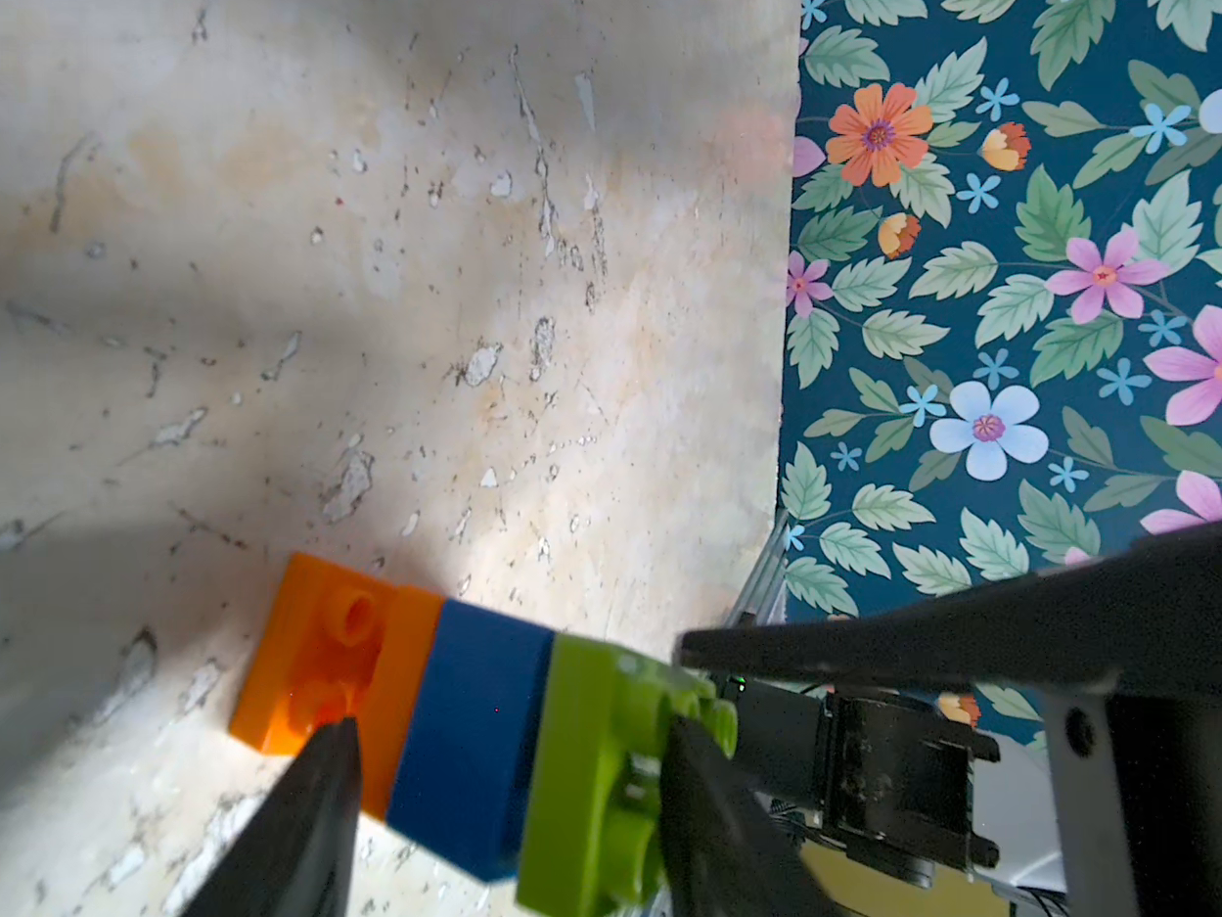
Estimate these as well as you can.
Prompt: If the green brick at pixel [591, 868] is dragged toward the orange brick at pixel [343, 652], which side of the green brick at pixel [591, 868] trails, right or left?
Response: right

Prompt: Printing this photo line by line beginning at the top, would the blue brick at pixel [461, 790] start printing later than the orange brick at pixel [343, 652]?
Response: yes

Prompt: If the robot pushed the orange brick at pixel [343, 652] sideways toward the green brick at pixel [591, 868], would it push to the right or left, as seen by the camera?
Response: right

